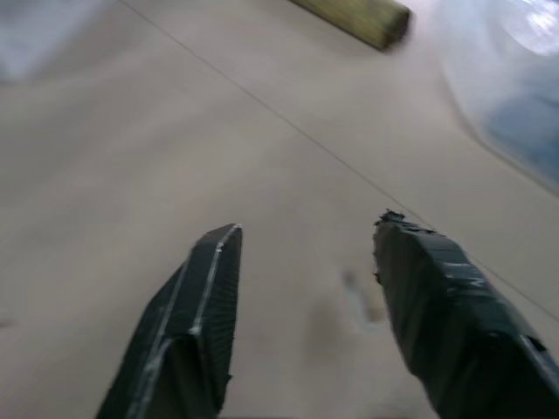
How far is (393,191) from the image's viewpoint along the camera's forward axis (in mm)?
198

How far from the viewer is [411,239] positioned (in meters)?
0.078

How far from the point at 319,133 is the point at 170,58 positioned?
122 mm

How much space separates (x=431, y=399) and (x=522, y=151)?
220 millimetres

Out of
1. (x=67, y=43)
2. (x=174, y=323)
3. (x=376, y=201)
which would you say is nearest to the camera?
(x=174, y=323)

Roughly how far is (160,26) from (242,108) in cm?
11.0

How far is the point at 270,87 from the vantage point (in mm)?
240

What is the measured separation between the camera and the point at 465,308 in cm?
6.0

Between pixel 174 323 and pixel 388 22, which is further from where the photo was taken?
pixel 388 22

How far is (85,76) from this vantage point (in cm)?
22.6

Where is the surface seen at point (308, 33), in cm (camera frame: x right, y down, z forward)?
(2.8, -14.2, 28.0)

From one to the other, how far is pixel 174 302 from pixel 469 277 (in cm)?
5.6

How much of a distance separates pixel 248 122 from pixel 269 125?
1.3 cm

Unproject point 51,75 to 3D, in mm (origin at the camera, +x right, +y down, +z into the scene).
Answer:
(-146, -87, 223)

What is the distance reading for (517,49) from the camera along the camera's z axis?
22.7 cm

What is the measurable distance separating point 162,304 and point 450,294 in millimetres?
53

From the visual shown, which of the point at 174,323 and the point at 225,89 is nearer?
the point at 174,323

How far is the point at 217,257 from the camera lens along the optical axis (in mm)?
74

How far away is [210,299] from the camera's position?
0.065 m

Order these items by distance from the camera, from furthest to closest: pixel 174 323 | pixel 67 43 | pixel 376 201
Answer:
pixel 67 43 > pixel 376 201 > pixel 174 323

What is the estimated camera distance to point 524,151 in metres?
0.228

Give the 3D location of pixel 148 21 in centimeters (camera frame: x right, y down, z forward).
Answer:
(-9.8, -14.6, 26.8)

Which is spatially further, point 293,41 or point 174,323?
point 293,41
